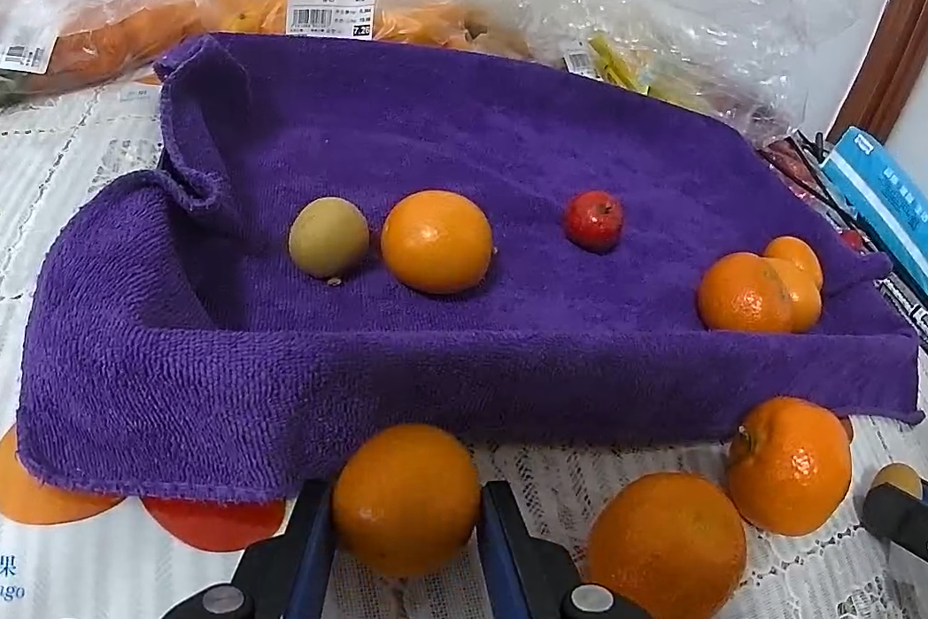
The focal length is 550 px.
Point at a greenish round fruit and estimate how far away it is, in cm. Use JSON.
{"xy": [328, 236], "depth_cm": 15.8}
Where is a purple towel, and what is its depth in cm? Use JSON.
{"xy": [502, 135], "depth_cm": 26.0}
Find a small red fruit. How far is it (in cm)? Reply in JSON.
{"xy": [592, 220], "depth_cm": 20.1}
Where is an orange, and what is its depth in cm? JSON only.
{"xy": [405, 520], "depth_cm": 10.3}
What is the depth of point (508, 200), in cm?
21.5
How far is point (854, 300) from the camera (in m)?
0.21
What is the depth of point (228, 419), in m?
0.11
